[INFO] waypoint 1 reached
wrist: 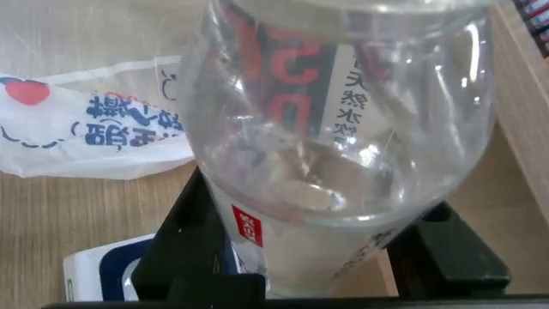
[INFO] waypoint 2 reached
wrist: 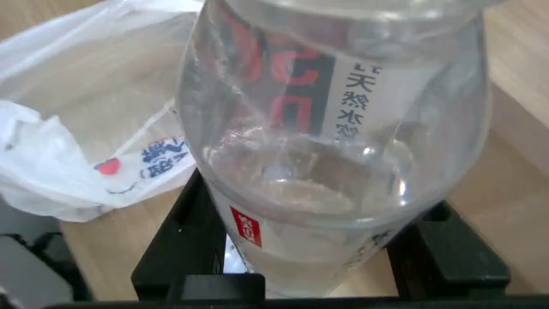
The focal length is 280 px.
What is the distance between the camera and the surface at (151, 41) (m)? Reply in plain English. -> 0.406 meters or so.
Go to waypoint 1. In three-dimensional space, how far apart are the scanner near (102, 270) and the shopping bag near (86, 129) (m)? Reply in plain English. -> Roughly 0.129 meters in a straight line.
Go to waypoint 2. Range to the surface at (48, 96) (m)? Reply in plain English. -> Roughly 0.386 meters from the viewpoint.
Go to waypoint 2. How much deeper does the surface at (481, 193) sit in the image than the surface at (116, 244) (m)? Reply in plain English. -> Approximately 0.064 meters.
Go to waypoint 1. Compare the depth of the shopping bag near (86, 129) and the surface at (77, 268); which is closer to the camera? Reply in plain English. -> The surface at (77, 268), I think.
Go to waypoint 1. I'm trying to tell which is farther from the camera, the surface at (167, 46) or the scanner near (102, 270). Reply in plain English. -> the surface at (167, 46)
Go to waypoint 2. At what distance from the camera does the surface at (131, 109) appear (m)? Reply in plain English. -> Estimated at 0.424 meters.
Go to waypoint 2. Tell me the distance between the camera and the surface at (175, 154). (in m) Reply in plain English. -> The depth is 0.393 meters.
